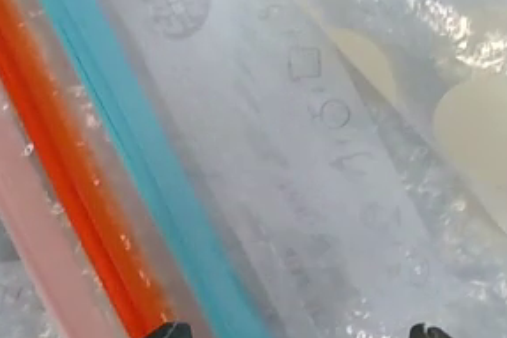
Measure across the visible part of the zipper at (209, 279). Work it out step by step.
Physical span ~ 1.2 cm
Opposite edges: (192, 289), (232, 268)
Span in the image = sqrt((232 - 192)**2 + (289 - 268)**2) = 45 px
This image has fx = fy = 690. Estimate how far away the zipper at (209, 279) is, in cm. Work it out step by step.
Distance from the camera = focal length * physical span / span in the image = 690 * 1.2 / 45 = 18.4 cm
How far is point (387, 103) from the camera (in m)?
0.201
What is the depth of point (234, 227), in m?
0.191
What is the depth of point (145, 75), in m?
0.189
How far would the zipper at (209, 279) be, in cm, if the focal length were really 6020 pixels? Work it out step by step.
Distance from the camera = focal length * physical span / span in the image = 6020 * 1.2 / 45 = 160.5 cm
